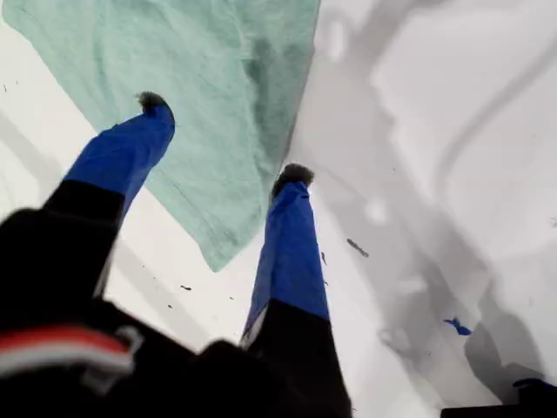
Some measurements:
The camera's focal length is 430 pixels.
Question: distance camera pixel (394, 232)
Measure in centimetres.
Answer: 25.1 cm

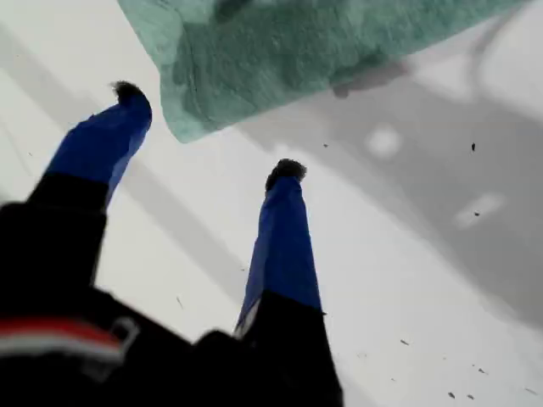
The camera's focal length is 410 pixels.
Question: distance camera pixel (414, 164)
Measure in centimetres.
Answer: 16.9 cm

